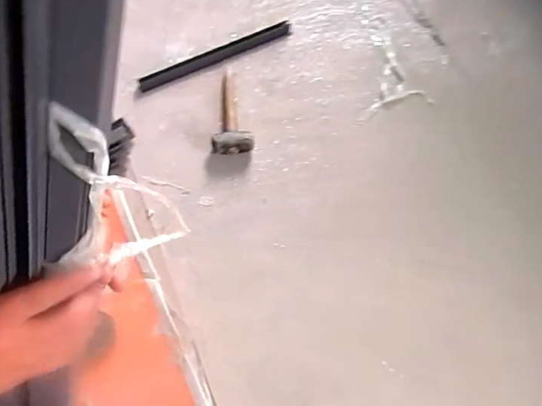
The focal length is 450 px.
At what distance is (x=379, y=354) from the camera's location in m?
0.916

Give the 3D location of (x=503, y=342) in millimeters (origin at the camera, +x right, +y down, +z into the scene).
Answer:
(456, 275, 889)

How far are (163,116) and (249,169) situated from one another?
260 millimetres

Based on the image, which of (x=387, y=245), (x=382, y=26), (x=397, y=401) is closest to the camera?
(x=397, y=401)

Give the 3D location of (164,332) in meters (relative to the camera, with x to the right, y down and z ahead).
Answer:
(-0.217, 0.265, 0.913)

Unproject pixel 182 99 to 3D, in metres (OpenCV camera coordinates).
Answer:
(-0.224, -0.261, 1.133)

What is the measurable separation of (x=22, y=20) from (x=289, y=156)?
87.5 centimetres

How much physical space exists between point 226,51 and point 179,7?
9.42 inches

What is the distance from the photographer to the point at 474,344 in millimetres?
893

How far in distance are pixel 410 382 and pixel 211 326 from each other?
415mm

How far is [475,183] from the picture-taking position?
0.983 meters

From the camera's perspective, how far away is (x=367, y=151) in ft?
3.526

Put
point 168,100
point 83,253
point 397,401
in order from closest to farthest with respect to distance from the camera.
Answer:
point 83,253 < point 397,401 < point 168,100

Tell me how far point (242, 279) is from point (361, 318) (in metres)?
0.267

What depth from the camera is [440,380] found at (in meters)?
0.885

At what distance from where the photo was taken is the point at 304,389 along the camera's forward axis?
89.8 centimetres

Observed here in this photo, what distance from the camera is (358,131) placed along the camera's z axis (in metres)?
1.110

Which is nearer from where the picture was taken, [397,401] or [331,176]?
[397,401]

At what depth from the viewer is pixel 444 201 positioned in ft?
3.220

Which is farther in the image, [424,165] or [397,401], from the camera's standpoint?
[424,165]

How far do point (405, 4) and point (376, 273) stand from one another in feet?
2.652

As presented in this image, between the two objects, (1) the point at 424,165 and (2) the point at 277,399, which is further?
(1) the point at 424,165

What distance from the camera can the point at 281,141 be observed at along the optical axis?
1115 millimetres
